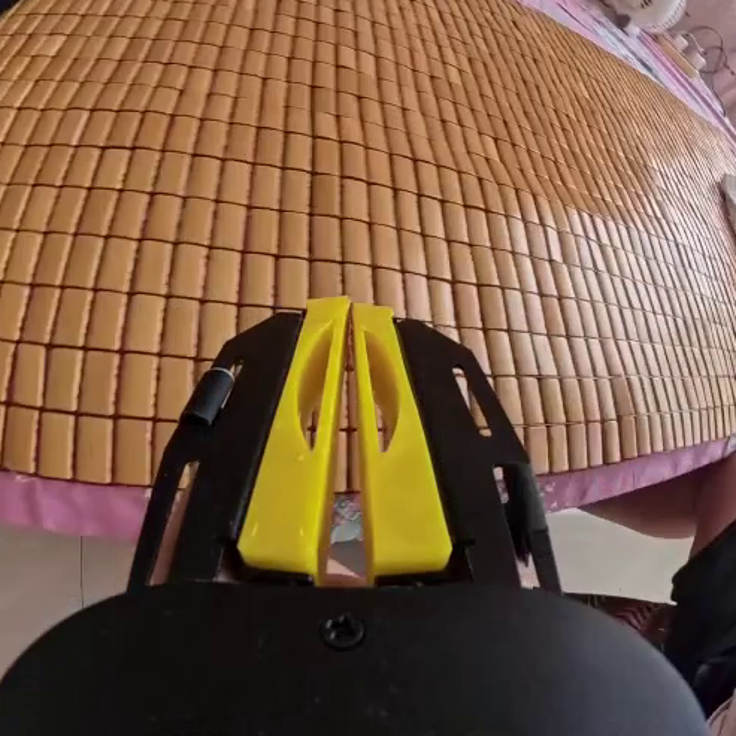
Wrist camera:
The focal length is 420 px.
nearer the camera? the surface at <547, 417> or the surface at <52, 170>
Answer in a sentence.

Of the surface at <547, 417> and the surface at <52, 170>, nearest the camera position is the surface at <52, 170>.

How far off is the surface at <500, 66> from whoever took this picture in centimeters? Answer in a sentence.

The camera depth at the surface at <500, 66> is 47.2 cm.

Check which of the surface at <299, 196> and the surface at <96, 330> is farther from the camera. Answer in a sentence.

Comparing the surface at <299, 196> with the surface at <96, 330>, the object at greater depth is the surface at <299, 196>.

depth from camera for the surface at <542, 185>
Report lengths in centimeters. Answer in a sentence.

As far as I can tell, the surface at <542, 185> is 41.4 cm from the camera.

